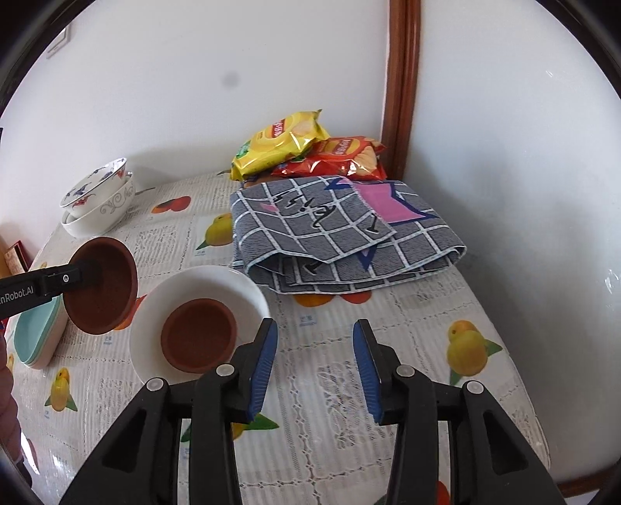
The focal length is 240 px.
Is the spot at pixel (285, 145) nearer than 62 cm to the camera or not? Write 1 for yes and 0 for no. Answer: 1
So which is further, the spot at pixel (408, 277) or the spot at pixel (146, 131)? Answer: the spot at pixel (146, 131)
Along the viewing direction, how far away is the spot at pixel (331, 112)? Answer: around 47.0 cm
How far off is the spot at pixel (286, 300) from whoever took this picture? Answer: around 24.5 cm
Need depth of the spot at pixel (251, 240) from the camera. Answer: around 22.0 cm
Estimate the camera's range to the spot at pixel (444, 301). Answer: around 24.6 cm
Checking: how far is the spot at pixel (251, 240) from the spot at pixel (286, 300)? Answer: around 7.2 cm
